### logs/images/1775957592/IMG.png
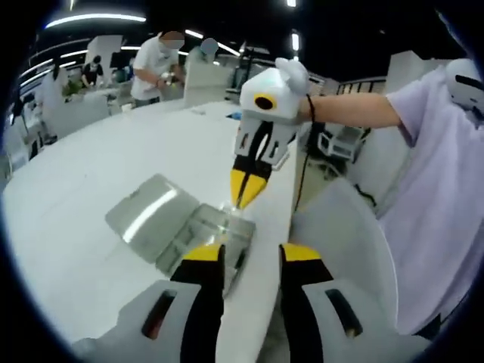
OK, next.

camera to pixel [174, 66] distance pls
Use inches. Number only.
45.4
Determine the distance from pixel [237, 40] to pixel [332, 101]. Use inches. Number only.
217.9
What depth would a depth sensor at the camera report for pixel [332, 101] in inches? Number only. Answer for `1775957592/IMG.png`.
9.7
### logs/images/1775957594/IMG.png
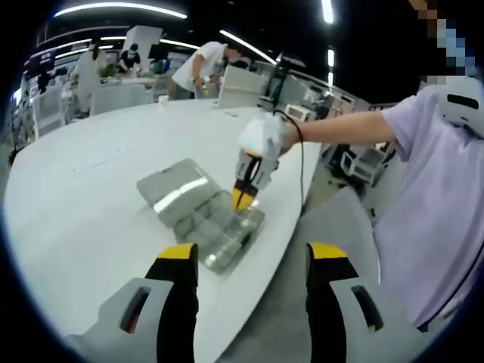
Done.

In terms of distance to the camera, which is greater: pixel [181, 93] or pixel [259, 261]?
pixel [181, 93]
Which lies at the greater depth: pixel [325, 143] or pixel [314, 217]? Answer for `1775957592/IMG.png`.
pixel [325, 143]
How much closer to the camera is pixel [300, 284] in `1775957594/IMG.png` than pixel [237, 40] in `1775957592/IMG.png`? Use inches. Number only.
140.4
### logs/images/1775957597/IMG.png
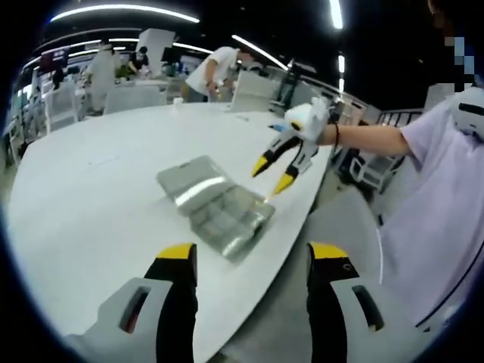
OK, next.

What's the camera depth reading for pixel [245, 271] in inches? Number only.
10.5
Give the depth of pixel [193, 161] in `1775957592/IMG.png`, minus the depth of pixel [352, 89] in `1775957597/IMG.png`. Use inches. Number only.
-147.6
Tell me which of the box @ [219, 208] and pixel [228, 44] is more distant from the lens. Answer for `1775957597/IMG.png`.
pixel [228, 44]
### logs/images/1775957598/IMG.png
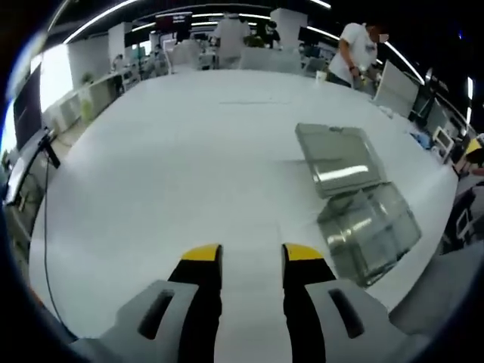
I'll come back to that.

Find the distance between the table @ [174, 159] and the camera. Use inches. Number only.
10.4
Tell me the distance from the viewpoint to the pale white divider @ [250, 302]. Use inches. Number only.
5.1
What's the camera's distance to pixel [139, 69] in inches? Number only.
95.9
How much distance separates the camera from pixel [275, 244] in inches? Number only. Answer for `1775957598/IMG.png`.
7.0
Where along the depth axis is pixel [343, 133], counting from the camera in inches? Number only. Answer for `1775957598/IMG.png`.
9.5
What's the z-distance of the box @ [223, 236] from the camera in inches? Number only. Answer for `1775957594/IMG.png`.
10.6
